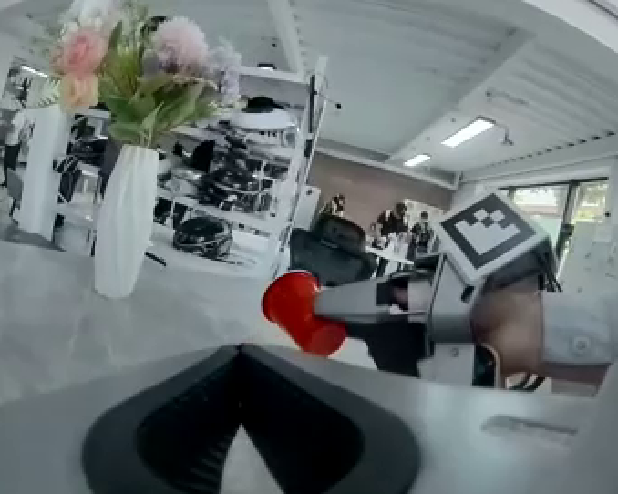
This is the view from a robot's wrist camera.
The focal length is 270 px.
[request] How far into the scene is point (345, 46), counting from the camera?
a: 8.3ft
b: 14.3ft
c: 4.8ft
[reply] a
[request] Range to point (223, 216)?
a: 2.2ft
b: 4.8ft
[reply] b
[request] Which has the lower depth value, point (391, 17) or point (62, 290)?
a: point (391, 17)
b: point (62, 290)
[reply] b
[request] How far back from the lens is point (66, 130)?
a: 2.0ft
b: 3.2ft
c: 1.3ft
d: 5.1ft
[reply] d
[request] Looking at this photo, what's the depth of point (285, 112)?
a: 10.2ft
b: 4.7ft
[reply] b
